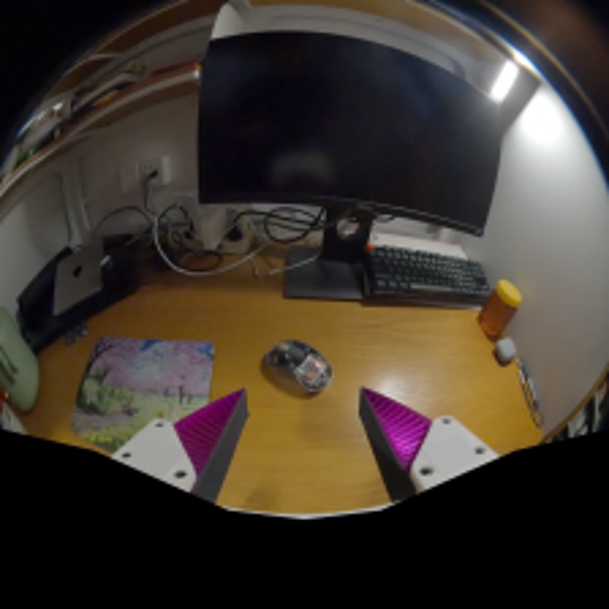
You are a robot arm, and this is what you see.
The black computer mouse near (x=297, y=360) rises 3.4 cm from the table.
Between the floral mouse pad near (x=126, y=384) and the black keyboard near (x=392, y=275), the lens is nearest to the floral mouse pad.
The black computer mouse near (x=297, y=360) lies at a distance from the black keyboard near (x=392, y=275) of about 26.6 cm.
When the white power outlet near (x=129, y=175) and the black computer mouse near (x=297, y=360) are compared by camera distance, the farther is the white power outlet.
